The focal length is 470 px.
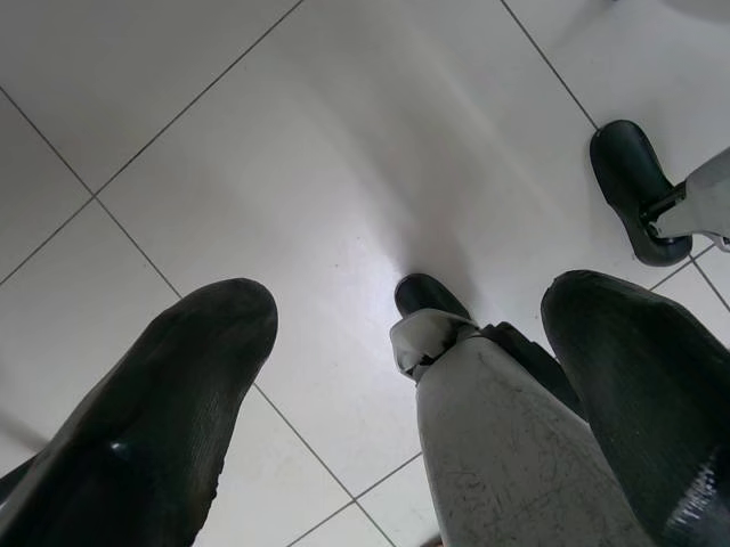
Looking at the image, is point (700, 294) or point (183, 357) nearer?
point (183, 357)

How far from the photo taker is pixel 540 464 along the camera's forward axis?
124 mm

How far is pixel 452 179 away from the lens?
600 mm

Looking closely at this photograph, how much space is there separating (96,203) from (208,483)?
0.656 metres

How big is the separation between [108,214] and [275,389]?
13.09 inches

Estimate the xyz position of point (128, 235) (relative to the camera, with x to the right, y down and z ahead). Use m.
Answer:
(-0.333, -0.054, 0.635)

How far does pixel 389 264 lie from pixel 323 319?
0.387ft

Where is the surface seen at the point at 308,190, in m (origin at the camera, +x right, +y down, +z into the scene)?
(-0.081, -0.110, 0.611)

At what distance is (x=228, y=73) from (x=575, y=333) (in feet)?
2.011

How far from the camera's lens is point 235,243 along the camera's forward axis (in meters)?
0.628

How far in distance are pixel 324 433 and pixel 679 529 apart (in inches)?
25.01

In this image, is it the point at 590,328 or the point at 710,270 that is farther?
the point at 710,270

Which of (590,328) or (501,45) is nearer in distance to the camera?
(590,328)

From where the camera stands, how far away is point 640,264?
60.1 cm

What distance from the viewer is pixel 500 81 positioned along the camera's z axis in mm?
580

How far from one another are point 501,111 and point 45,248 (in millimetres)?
645

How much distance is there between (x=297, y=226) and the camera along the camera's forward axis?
619 millimetres

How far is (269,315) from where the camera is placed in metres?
0.096

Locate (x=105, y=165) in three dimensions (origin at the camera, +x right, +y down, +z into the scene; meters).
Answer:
(-0.351, -0.144, 0.609)

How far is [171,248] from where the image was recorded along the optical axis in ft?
2.099

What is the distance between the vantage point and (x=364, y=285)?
62.3cm
